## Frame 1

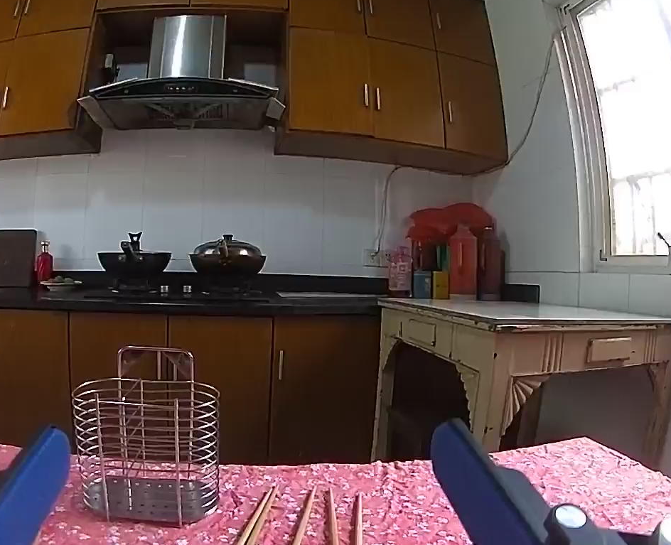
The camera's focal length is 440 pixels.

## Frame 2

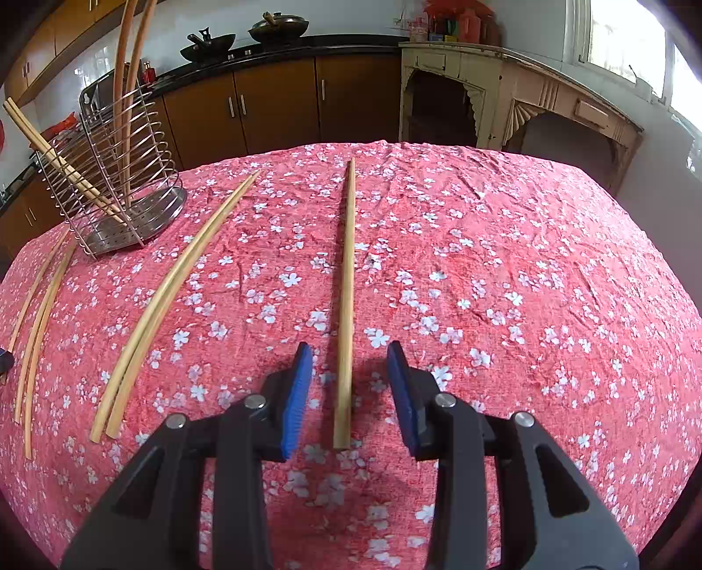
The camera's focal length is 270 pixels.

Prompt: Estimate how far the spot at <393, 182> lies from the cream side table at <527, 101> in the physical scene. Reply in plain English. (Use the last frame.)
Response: Somewhere around 1.8 feet.

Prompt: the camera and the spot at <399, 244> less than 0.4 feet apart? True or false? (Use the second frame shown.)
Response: false

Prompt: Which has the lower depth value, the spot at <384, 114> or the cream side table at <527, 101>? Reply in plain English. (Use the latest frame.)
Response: Looks like the cream side table at <527, 101>.

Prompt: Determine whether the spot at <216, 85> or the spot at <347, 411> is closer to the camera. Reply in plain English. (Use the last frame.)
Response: The nearer one is the spot at <347, 411>.

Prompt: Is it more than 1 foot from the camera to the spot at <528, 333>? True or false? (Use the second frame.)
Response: false

